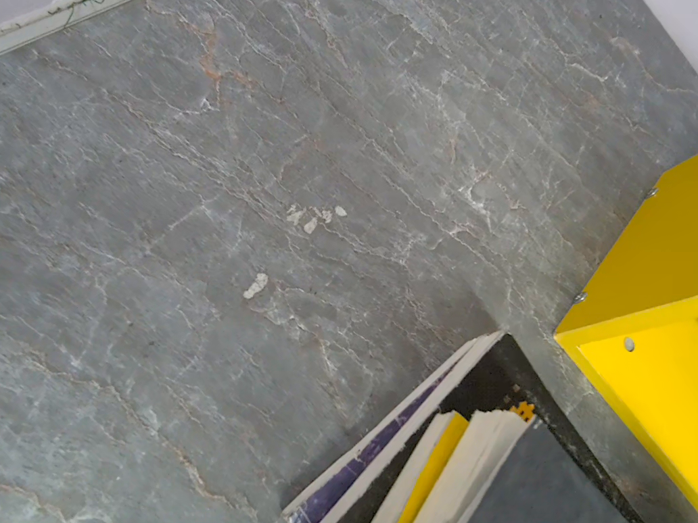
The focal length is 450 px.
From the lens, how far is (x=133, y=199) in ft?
0.801

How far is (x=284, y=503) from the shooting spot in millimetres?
221

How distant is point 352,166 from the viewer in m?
0.296

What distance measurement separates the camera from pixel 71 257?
22.5 cm

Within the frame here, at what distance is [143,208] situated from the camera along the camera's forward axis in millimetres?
244

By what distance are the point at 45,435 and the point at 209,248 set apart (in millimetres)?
111

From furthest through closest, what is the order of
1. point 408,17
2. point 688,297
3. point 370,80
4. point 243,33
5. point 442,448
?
point 408,17 → point 370,80 → point 243,33 → point 688,297 → point 442,448

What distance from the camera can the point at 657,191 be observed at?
0.377m

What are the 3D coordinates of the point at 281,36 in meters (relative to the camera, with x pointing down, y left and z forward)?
(-0.134, 0.043, 0.308)

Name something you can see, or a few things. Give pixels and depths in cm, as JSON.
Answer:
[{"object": "counter", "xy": [118, 221], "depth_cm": 23.8}]

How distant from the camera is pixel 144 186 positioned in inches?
9.77

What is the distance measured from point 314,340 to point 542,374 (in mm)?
157

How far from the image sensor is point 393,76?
0.330 metres

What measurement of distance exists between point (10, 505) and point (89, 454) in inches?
1.32

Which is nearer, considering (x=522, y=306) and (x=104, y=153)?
(x=104, y=153)

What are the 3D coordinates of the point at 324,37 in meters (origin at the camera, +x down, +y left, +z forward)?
(-0.138, 0.016, 0.320)

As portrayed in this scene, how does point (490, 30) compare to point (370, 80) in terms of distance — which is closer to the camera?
point (370, 80)

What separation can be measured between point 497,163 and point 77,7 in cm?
27.6
